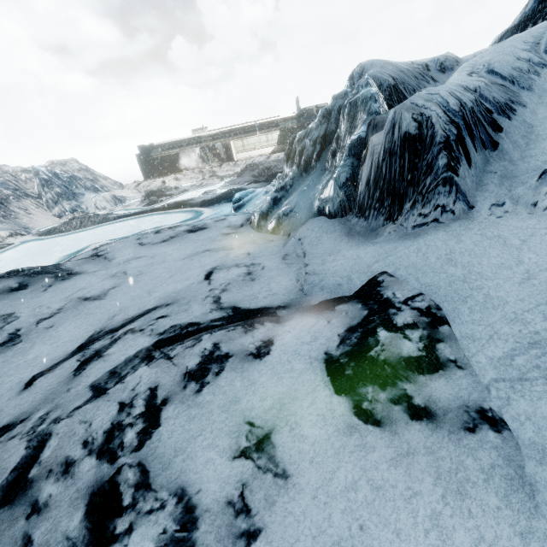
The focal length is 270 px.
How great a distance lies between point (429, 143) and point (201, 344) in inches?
230

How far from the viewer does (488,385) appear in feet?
9.67

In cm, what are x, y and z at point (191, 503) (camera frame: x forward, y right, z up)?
(254, -77, -214)

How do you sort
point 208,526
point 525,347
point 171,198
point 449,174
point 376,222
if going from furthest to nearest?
point 171,198 → point 376,222 → point 449,174 → point 525,347 → point 208,526

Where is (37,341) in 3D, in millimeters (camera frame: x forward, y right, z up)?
(6480, -5600, -1610)

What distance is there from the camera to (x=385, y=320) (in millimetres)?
3980

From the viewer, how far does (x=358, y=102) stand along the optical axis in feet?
27.0

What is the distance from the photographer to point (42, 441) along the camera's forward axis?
348 cm

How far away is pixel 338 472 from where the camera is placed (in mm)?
2645

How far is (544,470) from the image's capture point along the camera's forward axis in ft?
7.49

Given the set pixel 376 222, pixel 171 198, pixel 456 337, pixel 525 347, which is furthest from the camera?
pixel 171 198

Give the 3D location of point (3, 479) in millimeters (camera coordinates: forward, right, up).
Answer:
(3180, -3135, -2400)

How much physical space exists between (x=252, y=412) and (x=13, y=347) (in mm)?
6525

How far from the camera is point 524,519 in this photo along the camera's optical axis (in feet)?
6.89

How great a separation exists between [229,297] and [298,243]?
3.06 metres

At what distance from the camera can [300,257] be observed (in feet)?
24.9

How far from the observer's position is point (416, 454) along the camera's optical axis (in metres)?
2.62

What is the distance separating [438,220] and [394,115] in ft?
8.60

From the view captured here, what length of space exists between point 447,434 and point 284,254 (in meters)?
6.04

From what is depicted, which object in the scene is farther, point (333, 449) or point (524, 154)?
point (524, 154)

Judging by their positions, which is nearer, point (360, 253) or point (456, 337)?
point (456, 337)

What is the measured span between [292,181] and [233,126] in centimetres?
4008

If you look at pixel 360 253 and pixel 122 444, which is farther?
pixel 360 253
